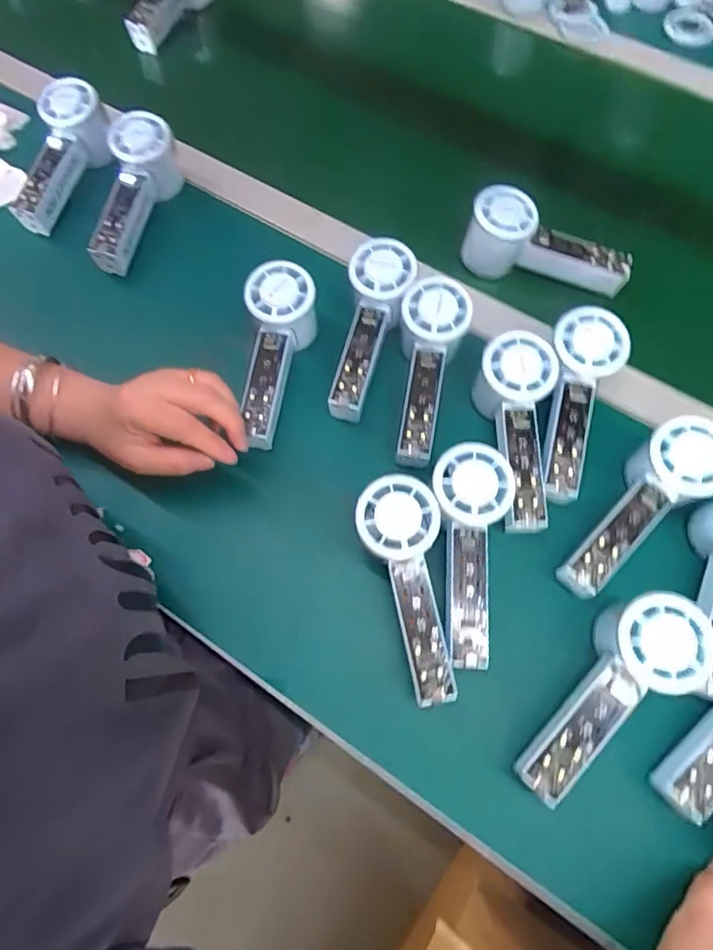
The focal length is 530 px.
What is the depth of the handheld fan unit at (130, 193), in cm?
51.2
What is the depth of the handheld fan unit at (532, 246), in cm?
50.0
